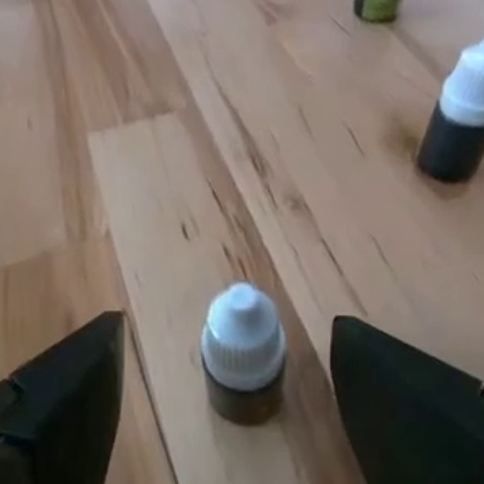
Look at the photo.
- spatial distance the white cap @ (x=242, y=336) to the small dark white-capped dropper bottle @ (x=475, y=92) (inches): 4
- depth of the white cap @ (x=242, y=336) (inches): 4
